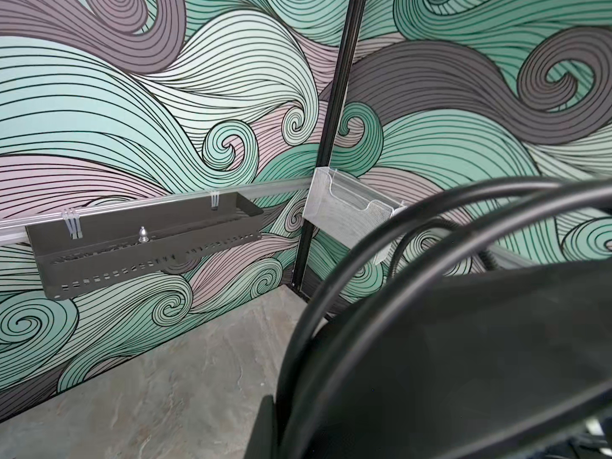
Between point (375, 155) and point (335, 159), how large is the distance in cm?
13.6

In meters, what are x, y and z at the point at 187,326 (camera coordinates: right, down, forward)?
(-0.348, 0.267, 0.793)

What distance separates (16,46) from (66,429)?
2.094 feet

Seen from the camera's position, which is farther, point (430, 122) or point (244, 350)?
point (244, 350)

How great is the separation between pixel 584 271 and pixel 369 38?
2.721 feet

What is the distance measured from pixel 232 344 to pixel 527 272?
2.637ft

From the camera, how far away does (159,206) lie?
1.855ft

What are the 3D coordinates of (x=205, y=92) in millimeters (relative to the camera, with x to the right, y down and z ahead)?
(-208, -261, 583)

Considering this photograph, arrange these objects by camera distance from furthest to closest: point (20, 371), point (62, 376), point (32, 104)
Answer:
point (62, 376), point (20, 371), point (32, 104)

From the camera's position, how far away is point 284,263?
40.80 inches

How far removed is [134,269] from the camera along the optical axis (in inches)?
17.89

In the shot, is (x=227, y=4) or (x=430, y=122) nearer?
(x=227, y=4)

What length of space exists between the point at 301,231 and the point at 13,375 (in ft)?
2.670

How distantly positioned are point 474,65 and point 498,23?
0.068 m

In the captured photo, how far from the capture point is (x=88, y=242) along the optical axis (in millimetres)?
489

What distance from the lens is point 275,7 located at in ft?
2.047

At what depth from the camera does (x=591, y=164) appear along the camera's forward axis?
55.0cm

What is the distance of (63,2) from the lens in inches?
15.24

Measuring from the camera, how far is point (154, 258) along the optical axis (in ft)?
1.541

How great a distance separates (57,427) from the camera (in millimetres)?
515

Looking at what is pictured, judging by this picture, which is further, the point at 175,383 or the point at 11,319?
the point at 175,383

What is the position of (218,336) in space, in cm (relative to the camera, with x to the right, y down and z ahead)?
(-25.6, 29.2, 79.4)

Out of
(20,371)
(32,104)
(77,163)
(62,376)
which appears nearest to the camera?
(32,104)
